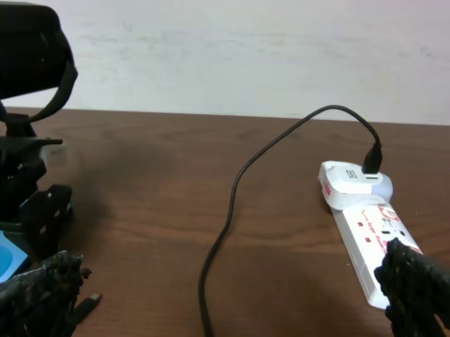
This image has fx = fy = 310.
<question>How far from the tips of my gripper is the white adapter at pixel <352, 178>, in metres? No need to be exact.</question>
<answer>About 0.29 metres.</answer>
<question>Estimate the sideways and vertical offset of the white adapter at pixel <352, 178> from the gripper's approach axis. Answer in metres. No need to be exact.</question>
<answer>0.15 metres to the right, 0.08 metres down.</answer>
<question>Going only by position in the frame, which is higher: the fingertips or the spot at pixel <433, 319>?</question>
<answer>The fingertips.</answer>
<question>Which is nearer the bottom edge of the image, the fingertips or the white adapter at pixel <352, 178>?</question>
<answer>The fingertips.</answer>
